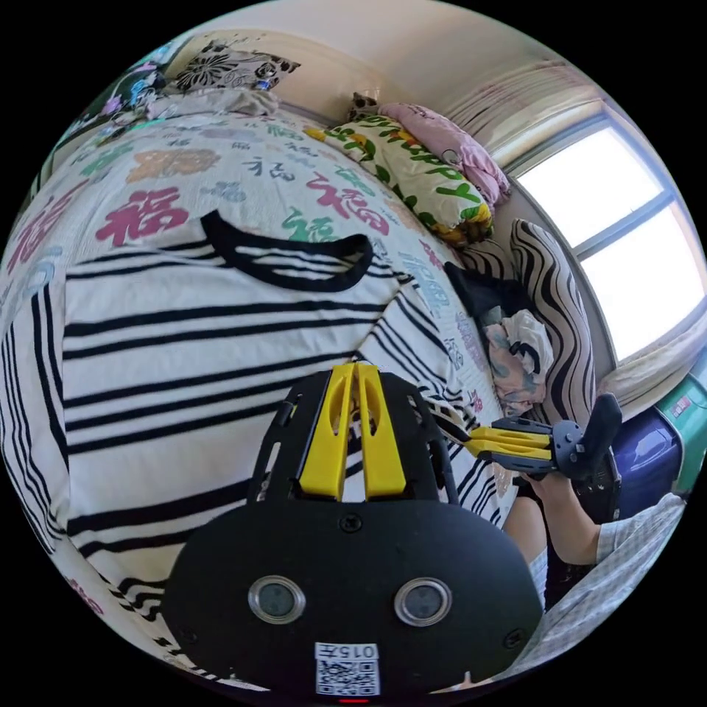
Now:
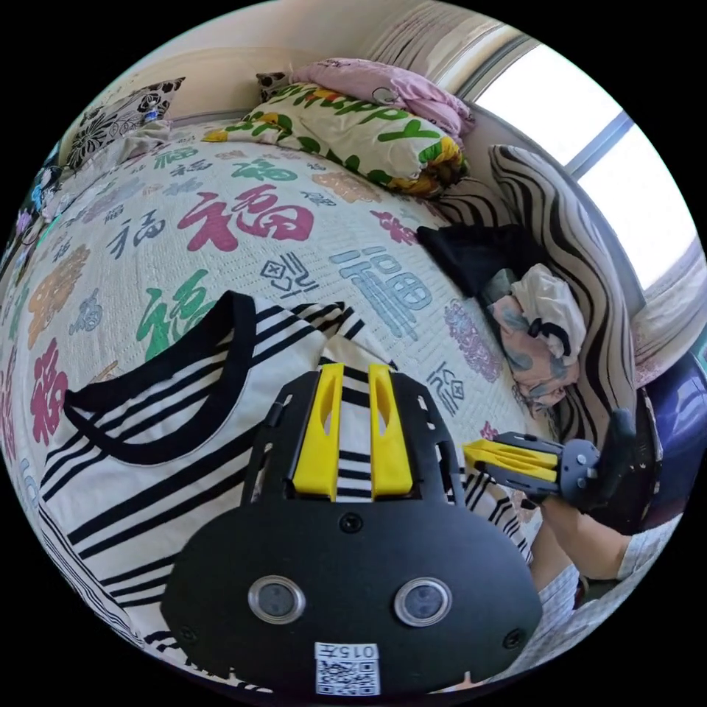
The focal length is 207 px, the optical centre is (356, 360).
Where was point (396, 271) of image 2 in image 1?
[431, 278]
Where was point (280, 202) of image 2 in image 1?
[369, 206]
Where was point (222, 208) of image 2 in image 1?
[335, 191]
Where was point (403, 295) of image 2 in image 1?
[434, 292]
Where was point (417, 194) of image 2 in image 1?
[448, 241]
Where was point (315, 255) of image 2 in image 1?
[391, 247]
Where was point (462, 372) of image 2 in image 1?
[463, 351]
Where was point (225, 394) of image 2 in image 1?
[350, 278]
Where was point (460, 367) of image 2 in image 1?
[462, 348]
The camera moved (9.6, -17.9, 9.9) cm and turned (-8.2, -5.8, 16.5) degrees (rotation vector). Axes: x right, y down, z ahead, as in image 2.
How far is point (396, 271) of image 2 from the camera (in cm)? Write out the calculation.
Same point in image 1: (431, 278)
Lens distortion: too large to triangulate
Estimated depth: about 34.9 cm
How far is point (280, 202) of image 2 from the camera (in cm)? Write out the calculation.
Same point in image 1: (369, 206)
Lens distortion: too large to triangulate
Estimated depth: about 31.5 cm
